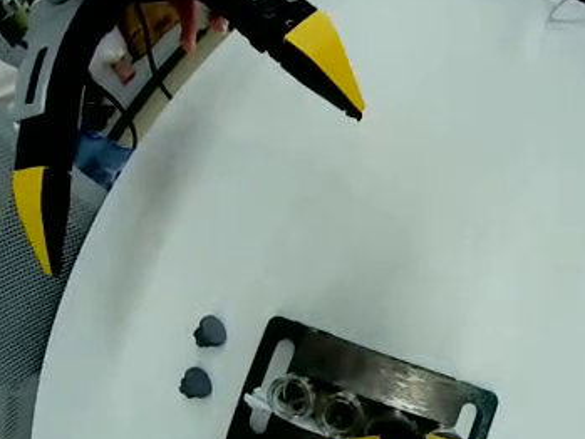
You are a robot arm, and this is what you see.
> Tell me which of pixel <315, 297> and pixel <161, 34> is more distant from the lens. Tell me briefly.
Probably pixel <161, 34>.
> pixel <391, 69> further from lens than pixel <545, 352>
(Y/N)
Y
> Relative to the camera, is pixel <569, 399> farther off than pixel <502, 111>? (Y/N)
N
